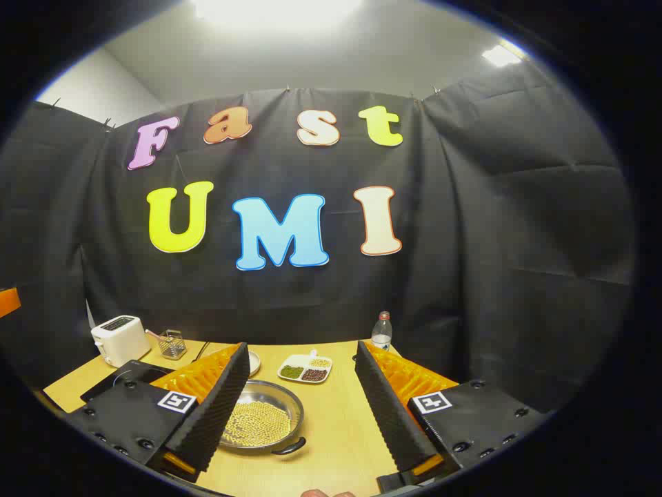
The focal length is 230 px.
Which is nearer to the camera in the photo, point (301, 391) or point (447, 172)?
point (301, 391)

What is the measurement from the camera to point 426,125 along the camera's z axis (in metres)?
0.855

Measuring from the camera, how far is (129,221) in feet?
2.213

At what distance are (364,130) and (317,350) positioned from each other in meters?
1.038

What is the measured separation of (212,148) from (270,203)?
1.283ft

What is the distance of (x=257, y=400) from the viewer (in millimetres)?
430

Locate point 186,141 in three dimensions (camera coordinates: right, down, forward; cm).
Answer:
(-61.8, -54.8, 71.9)

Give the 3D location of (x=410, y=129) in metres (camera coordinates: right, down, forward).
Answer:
(0.394, -0.632, 0.861)

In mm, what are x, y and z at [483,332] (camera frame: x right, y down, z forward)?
(606, 354, 652)

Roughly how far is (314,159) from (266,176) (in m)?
0.203

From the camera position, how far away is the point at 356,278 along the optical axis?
84.7cm

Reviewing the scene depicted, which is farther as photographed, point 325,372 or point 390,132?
point 390,132

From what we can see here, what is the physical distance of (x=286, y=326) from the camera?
810 mm

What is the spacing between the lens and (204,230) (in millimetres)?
744

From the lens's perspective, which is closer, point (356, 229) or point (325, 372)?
point (325, 372)

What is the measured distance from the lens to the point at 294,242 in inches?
31.99

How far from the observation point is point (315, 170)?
2.667ft

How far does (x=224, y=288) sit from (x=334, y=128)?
87.4 cm

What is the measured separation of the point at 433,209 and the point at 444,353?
733 mm

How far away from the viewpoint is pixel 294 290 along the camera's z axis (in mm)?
815

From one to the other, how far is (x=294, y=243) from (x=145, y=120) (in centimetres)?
112.6
